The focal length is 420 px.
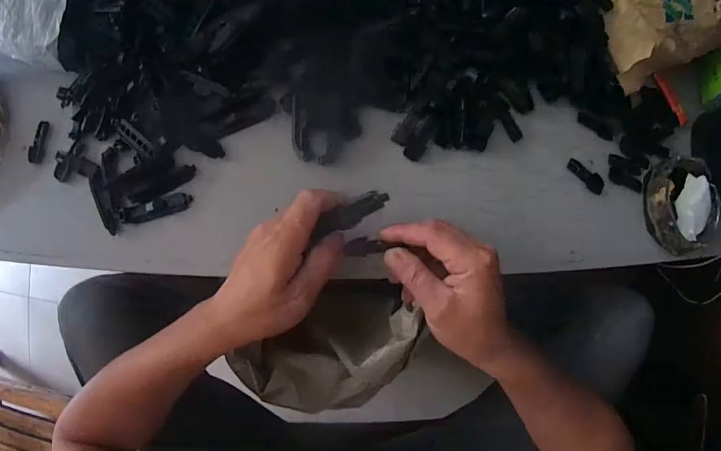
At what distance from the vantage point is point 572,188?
0.421 m

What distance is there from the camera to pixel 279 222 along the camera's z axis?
12.31 inches

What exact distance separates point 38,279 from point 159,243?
0.816 meters

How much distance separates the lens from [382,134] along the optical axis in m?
0.406

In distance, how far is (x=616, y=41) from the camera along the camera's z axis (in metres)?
0.383

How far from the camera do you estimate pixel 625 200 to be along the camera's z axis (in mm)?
422

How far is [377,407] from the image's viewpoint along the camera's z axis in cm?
50.7

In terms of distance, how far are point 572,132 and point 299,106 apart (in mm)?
302

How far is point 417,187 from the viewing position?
0.406 metres

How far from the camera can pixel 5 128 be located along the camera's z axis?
14.69 inches

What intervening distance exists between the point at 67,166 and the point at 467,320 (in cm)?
42.5

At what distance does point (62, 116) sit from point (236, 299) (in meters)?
0.305

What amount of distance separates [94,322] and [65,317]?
4.4 cm

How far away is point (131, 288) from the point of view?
1.495 feet

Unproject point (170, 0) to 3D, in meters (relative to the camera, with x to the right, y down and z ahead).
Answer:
(-0.190, -0.225, 0.349)

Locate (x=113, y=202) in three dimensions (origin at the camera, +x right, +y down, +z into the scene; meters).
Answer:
(-0.245, -0.020, 0.368)

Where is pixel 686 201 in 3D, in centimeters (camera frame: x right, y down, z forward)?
(38.7, -2.2, 38.9)

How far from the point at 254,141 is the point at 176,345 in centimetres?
20.5
